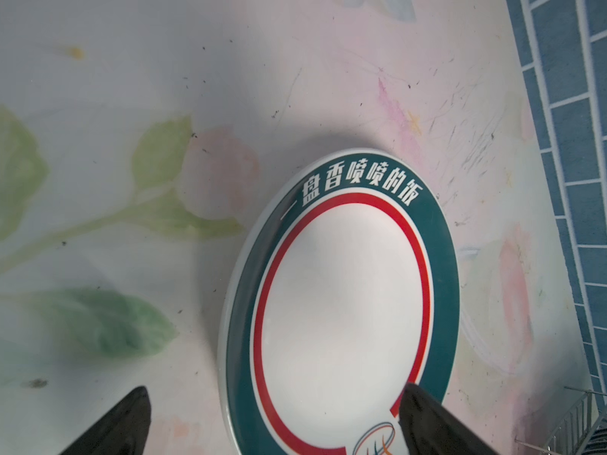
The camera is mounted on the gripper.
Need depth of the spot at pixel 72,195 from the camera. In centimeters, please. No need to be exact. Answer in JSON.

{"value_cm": 9}

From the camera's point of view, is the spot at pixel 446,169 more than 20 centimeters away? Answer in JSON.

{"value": true}

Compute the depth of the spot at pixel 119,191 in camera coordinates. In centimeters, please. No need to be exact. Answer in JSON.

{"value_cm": 10}

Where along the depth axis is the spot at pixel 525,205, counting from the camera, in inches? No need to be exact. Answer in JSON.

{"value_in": 15}

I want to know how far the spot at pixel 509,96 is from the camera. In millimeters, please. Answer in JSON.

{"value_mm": 348}

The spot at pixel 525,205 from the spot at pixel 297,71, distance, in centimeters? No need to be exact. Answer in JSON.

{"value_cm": 37}

